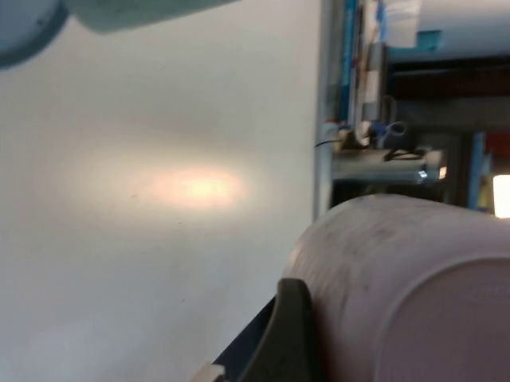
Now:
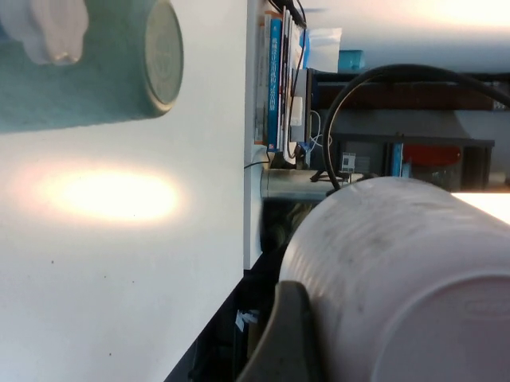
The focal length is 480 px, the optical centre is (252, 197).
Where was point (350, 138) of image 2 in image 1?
[426, 130]
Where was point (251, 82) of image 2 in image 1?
[323, 57]
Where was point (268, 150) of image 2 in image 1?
[340, 128]
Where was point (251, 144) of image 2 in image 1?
[322, 123]
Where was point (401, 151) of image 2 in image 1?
[482, 141]
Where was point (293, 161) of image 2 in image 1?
[365, 142]
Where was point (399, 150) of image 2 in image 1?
[480, 139]
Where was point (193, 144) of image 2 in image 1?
[264, 112]
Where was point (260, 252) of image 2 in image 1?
hidden
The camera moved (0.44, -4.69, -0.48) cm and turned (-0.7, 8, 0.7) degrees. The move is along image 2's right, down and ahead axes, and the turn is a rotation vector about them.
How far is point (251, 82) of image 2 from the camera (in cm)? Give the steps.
In image 1: (323, 57)
Lens distortion: small
With the camera's turn undone = (323, 57) rotated by (0.7, -8, -0.7) degrees = (254, 52)
Parallax in y = 52 - 82 = -30 px
Pixels from centre = 52 - 197 = -145 px
Depth = (focal length · move down - pixels from centre · move ahead) / parallax = (480 · (-4.69) - (-145) · (-0.48)) / (-30) = (-2251.2 - 69.6) / (-30) = -2320.8 / (-30) = 77.4 cm
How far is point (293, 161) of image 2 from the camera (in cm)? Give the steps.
In image 1: (365, 142)
Lens distortion: small
With the camera's turn undone = (365, 142) rotated by (0.7, -8, -0.7) degrees = (296, 136)
Parallax in y = 136 - 161 = -25 px
Pixels from centre = 136 - 197 = -61 px
Depth = (focal length · move down - pixels from centre · move ahead) / parallax = (480 · (-4.69) - (-61) · (-0.48)) / (-25) = (-2251.2 - 29.28) / (-25) = -2280.48 / (-25) = 91.2 cm
